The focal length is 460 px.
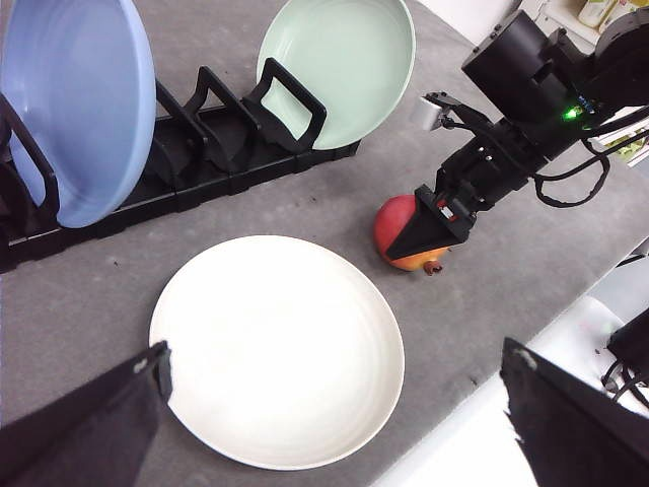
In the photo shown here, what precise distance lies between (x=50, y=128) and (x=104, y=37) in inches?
4.55

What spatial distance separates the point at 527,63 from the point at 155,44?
1.604ft

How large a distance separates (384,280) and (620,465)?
40.0 centimetres

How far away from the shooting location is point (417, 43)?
2.954ft

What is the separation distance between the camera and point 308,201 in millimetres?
517

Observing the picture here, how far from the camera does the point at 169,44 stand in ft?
2.06

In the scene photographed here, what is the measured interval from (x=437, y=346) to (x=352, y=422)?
0.13 m

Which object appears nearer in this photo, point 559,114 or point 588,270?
point 559,114

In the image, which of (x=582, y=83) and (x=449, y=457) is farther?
(x=449, y=457)

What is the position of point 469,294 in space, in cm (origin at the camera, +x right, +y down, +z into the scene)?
(14.3, 5.7, 50.2)

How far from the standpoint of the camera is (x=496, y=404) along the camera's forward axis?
430mm

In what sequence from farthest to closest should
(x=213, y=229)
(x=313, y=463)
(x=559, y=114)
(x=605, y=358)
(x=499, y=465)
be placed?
1. (x=605, y=358)
2. (x=213, y=229)
3. (x=499, y=465)
4. (x=559, y=114)
5. (x=313, y=463)

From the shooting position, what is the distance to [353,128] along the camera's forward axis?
531 millimetres

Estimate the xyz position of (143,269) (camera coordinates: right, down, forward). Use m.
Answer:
(-0.167, 0.023, 0.398)

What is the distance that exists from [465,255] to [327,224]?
0.17 m

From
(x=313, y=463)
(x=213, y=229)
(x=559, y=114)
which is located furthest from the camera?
(x=213, y=229)

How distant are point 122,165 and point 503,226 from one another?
46.1 centimetres

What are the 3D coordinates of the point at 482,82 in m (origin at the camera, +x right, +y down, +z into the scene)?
(0.116, -0.129, 0.372)

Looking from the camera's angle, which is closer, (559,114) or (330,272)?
(559,114)

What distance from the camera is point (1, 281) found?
1.158ft

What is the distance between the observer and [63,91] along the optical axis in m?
0.40

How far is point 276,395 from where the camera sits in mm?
360

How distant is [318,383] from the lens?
1.240 feet
